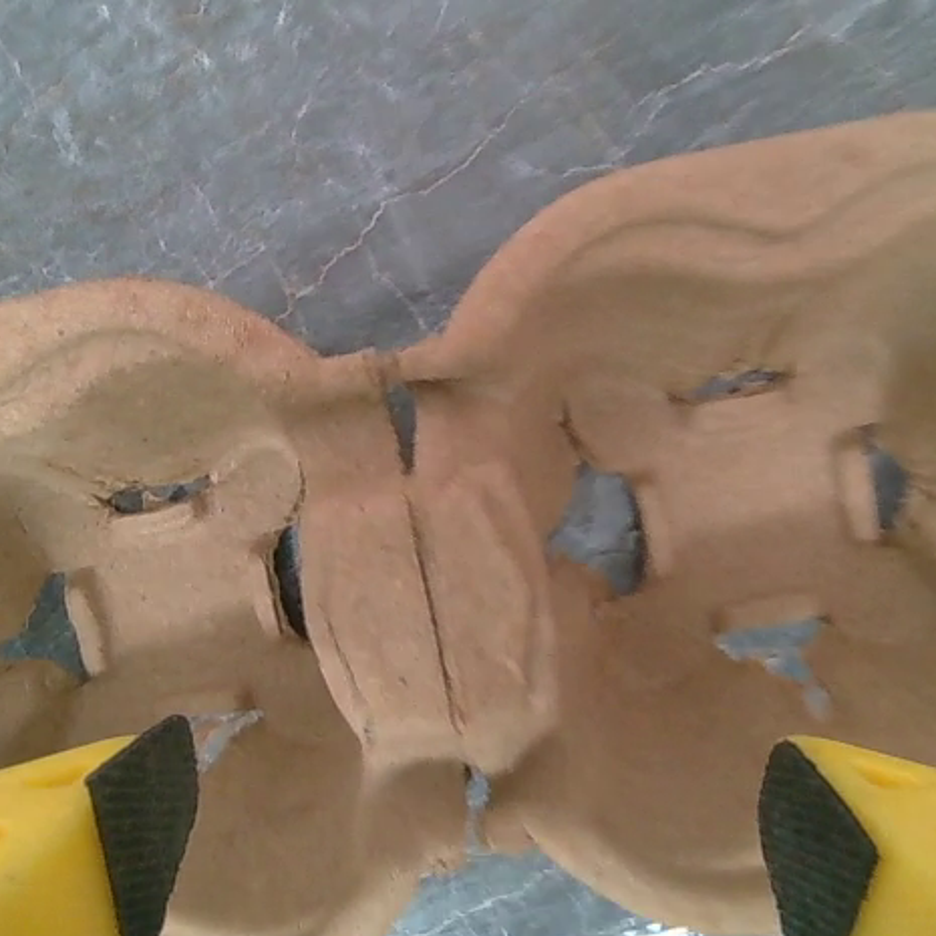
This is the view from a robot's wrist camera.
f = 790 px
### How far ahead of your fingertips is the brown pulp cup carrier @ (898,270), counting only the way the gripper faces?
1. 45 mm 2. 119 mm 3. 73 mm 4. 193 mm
1

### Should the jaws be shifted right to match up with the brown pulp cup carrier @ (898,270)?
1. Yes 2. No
1

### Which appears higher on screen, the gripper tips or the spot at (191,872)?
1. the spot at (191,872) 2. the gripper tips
2

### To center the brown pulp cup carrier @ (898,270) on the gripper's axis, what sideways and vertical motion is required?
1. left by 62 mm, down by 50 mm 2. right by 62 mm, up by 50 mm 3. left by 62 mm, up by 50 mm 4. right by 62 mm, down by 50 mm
2

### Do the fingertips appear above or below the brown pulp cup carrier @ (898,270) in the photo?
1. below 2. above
1

